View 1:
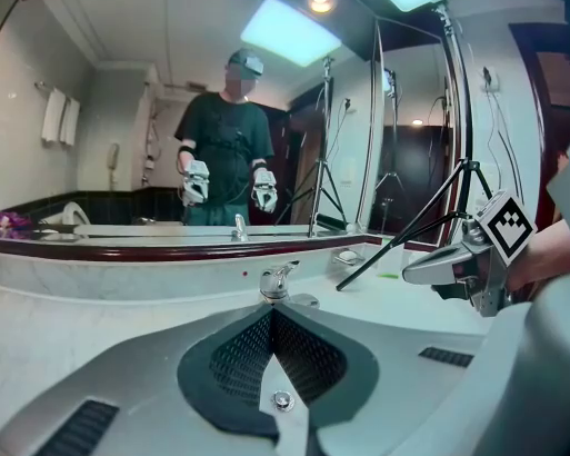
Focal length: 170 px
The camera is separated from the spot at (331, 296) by 0.444 metres.
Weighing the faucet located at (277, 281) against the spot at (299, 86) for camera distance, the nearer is the faucet located at (277, 281).
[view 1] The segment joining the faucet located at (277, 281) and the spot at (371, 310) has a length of 0.284 metres.
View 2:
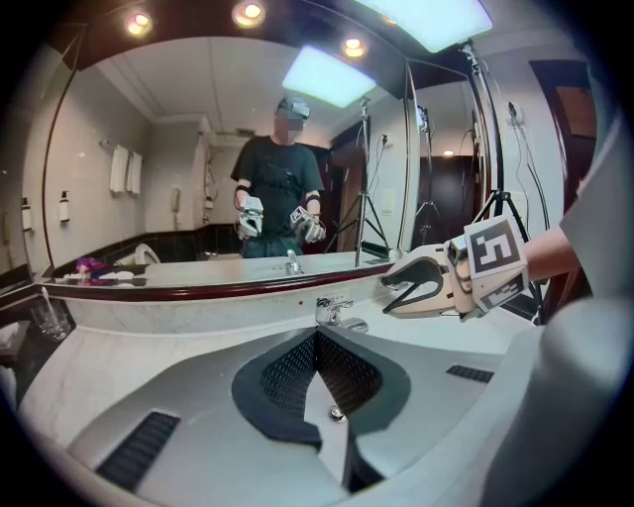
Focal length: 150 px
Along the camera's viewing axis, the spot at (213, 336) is 0.293 metres out.
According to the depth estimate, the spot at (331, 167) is 1.835 metres from the camera.
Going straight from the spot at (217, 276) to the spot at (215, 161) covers 1.940 metres.
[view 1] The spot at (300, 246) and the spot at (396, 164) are 0.750 metres apart.
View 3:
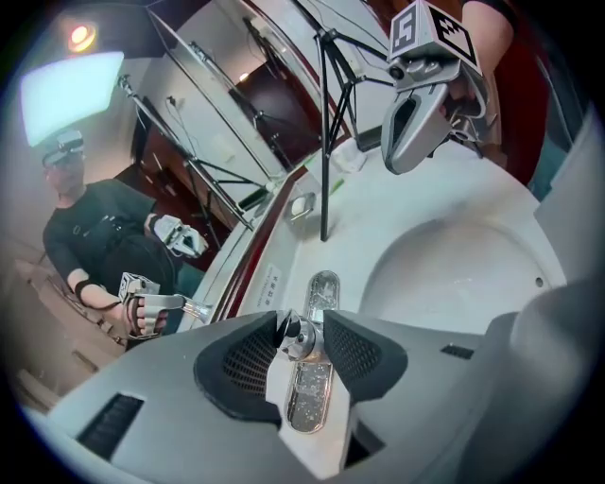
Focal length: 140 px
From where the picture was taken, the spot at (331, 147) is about 0.262 metres away.
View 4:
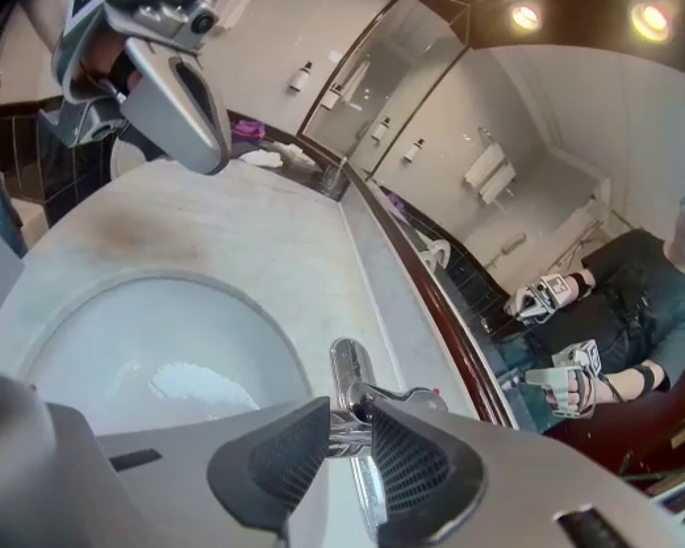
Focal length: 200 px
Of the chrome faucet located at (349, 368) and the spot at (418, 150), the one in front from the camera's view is the chrome faucet located at (349, 368).
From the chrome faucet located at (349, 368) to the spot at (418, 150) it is 1.409 metres.
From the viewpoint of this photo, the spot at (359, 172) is 0.756 metres away.
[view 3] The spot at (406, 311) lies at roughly 0.168 metres from the camera.
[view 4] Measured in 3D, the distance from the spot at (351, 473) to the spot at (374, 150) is 1.459 metres.
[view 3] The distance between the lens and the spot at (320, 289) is 0.261 metres.
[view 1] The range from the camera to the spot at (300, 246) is 0.456 metres.
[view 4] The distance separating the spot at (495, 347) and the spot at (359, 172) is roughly 0.869 metres.
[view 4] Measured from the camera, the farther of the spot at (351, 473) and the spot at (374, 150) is the spot at (374, 150).
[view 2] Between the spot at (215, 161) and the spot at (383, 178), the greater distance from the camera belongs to the spot at (215, 161).
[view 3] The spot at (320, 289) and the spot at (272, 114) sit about 0.797 metres from each other.
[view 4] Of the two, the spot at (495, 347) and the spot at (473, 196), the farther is the spot at (473, 196).
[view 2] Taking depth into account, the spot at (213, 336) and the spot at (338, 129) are 2.174 metres apart.
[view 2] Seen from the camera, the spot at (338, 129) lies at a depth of 1.521 metres.
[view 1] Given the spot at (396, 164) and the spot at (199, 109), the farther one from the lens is the spot at (396, 164).
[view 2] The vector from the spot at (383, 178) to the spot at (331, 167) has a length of 1.103 metres.
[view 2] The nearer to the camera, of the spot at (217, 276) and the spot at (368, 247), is the spot at (217, 276).
